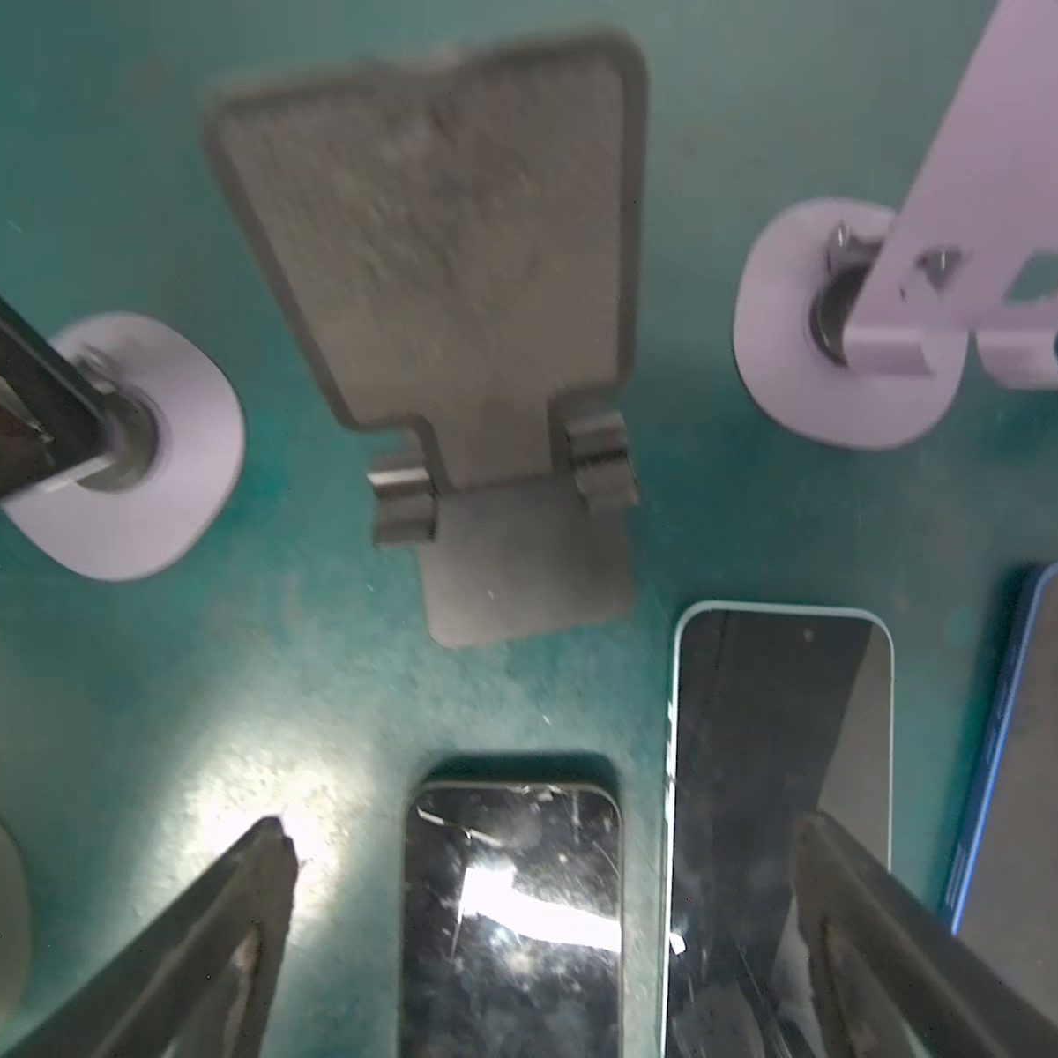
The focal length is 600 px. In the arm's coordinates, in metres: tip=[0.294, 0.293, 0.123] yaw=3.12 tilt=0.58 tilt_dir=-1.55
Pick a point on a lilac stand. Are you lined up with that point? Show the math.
Lilac stand: at (1024, 166)
Going straight down, the gripper lands at: (537, 708)
Error right in the image ≈ 0.106 m
Error up in the image ≈ 0.123 m
Image right, in the arm's axes = (cos(yaw), sin(yaw)) = (cos(3.12), sin(3.12)) = (-1.000, 0.022)
Image up, in the arm's axes = (-sin(yaw), cos(yaw)) = (-0.022, -1.000)
Move = error right × image right + error up × image up = 0.106 × (-1.000, 0.022) + 0.123 × (-0.022, -1.000) = (-0.109, -0.121) m
Target = tip + move = (0.294, 0.293) + (-0.109, -0.121) = (0.185, 0.172) m
Length of the move = √((-0.109)² + (-0.121)²) = 0.163 m
Lined up (within 0.02 m)? 0.163 ≥ 0.02, so no
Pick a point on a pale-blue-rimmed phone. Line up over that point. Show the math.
Pale-blue-rimmed phone: at (766, 724)
Going straight down, the gripper lands at: (537, 708)
Error right in the image ≈ 0.077 m
Error up in the image ≈ -0.004 m
Image right, in the arm's axes = (cos(yaw), sin(yaw)) = (cos(3.12), sin(3.12)) = (-1.000, 0.022)
Image up, in the arm's axes = (-sin(yaw), cos(yaw)) = (-0.022, -1.000)
Move = error right × image right + error up × image up = 0.077 × (-1.000, 0.022) + (-0.004) × (-0.022, -1.000) = (-0.077, 0.006) m
Target = tip + move = (0.294, 0.293) + (-0.077, 0.006) = (0.217, 0.299) m
Length of the move = √((-0.077)² + 0.006²) = 0.077 m
Already lined up (within 0.02 m)? 0.077 ≥ 0.02, so no
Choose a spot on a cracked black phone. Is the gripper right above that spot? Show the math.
Cracked black phone: at (510, 915)
Going straight down, the gripper lands at: (537, 708)
Error right in the image ≈ -0.009 m
Error up in the image ≈ -0.062 m
Image right, in the arm's axes = (cos(yaw), sin(yaw)) = (cos(3.12), sin(3.12)) = (-1.000, 0.022)
Image up, in the arm's axes = (-sin(yaw), cos(yaw)) = (-0.022, -1.000)
Move = error right × image right + error up × image up = -0.009 × (-1.000, 0.022) + (-0.062) × (-0.022, -1.000) = (0.010, 0.062) m
Target = tip + move = (0.294, 0.293) + (0.010, 0.062) = (0.304, 0.355) m
Length of the move = √(0.010² + 0.062²) = 0.063 m
Lined up (within 0.02 m)? 0.063 ≥ 0.02, so no
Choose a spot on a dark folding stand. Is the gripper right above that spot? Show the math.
Dark folding stand: at (446, 257)
Going straight down, the gripper lands at: (537, 708)
Error right in the image ≈ -0.014 m
Error up in the image ≈ 0.094 m
Image right, in the arm's axes = (cos(yaw), sin(yaw)) = (cos(3.12), sin(3.12)) = (-1.000, 0.022)
Image up, in the arm's axes = (-sin(yaw), cos(yaw)) = (-0.022, -1.000)
Move = error right × image right + error up × image up = -0.014 × (-1.000, 0.022) + 0.094 × (-0.022, -1.000) = (0.012, -0.094) m
Target = tip + move = (0.294, 0.293) + (0.012, -0.094) = (0.306, 0.199) m
Length of the move = √(0.012² + (-0.094)²) = 0.095 m
Lined up (within 0.02 m)? 0.095 ≥ 0.02, so no
